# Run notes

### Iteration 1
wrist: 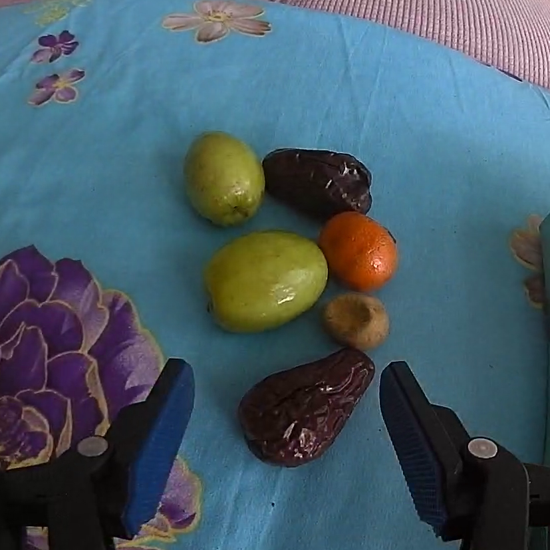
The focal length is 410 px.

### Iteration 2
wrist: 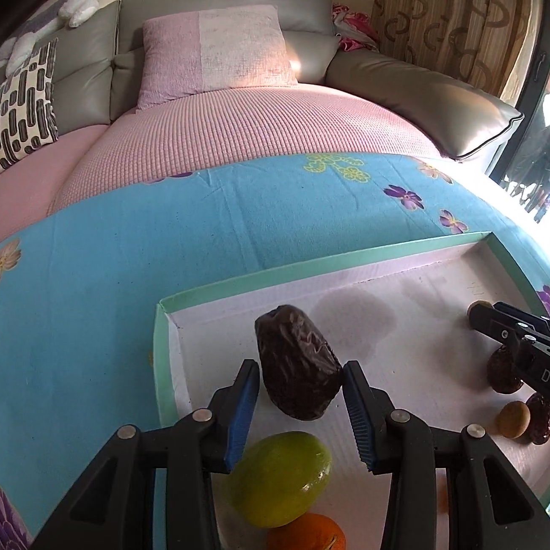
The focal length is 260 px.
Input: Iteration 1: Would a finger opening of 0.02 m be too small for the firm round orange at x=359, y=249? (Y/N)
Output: Y
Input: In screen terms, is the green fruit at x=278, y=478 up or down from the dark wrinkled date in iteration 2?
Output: Down
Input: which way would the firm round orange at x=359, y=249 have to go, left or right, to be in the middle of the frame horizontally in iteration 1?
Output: Left
